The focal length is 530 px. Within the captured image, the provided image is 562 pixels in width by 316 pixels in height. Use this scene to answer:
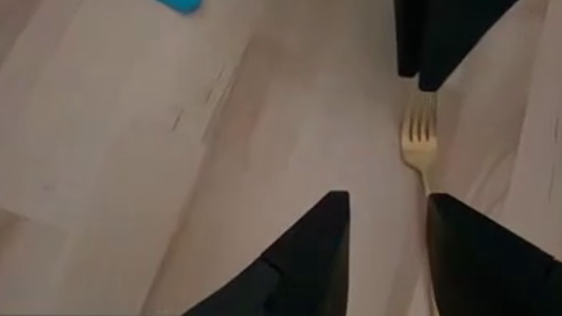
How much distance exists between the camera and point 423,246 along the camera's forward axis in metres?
0.31

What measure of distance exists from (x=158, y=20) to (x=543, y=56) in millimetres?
256

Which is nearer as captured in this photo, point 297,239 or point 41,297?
point 297,239

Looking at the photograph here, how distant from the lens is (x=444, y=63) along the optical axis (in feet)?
0.91

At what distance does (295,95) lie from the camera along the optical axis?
0.31 meters

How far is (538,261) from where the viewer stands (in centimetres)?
7.1

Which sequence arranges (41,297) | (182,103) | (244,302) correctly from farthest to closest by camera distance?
(182,103), (41,297), (244,302)

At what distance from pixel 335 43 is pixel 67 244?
0.604ft

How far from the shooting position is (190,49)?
1.008 feet

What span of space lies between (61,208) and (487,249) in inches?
9.81

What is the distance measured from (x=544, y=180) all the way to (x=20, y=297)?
12.09 inches

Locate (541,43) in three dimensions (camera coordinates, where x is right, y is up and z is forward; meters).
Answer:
(0.184, 0.081, 0.351)

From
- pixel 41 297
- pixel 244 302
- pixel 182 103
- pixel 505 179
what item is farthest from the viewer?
pixel 505 179

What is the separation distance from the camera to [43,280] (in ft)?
0.90

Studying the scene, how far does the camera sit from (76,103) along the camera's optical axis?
0.29 m

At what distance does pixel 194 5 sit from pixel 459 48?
0.15 metres

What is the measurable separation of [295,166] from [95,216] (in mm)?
107

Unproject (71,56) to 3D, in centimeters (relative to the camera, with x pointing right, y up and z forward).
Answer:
(-11.1, 5.5, 29.6)

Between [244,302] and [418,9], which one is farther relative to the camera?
[418,9]

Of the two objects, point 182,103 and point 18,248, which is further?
point 182,103

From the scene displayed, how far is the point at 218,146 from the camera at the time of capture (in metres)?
0.30

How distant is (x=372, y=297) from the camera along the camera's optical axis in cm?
30.1

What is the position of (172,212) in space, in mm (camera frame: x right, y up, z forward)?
(-56, -28, 291)
